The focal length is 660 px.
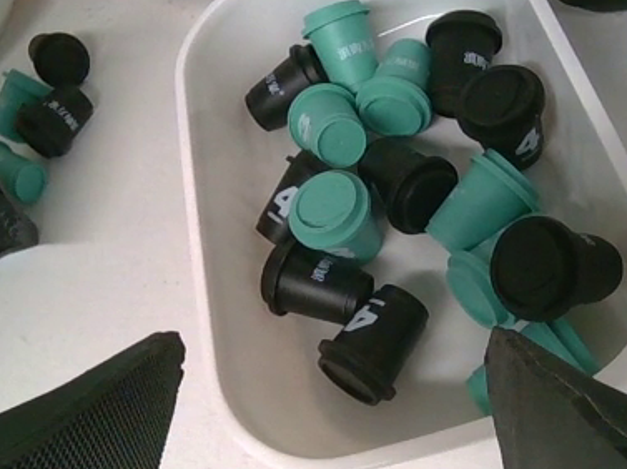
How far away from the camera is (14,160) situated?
0.409 m

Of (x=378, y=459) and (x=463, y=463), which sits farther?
(x=463, y=463)

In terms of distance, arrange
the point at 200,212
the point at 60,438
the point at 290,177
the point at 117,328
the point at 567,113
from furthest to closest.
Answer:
the point at 117,328 > the point at 290,177 > the point at 200,212 > the point at 567,113 > the point at 60,438

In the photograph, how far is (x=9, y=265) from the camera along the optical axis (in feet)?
1.323

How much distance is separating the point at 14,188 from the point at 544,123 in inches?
12.07

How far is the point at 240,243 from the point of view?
300 millimetres

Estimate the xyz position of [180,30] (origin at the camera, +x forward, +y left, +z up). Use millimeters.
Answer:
(436, 86, 132)

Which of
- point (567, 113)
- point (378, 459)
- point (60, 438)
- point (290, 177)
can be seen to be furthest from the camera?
point (290, 177)

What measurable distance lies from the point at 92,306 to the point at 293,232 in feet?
0.471

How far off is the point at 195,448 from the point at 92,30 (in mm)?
319

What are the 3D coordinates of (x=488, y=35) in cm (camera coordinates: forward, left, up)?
(30.2, -8.0, 9.1)

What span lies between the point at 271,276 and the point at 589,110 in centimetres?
14.2

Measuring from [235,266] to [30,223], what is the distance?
6.62 inches

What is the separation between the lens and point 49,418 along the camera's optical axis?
0.306 feet

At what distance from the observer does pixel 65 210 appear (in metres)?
0.404

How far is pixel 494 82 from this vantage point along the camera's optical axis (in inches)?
10.55

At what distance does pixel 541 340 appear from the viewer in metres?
0.226

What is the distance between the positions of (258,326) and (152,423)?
6.05 inches

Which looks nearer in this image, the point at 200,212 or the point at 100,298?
the point at 200,212

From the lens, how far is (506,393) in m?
0.132

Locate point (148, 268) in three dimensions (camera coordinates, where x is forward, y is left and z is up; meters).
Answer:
(0.356, 0.089, -0.019)

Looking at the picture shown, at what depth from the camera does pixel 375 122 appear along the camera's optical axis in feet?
1.023

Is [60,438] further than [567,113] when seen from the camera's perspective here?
No
